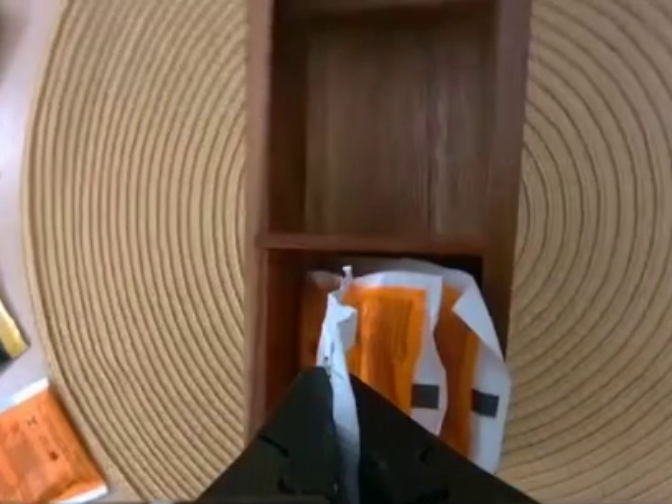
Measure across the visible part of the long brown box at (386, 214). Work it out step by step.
Real span ≈ 7.6 cm
Edges: (250, 213), (515, 215)
Span in pixels = √((515 − 250)² + (215 − 213)²) = 265 px
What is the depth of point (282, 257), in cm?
16.5
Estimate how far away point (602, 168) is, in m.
0.17
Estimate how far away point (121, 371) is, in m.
0.24
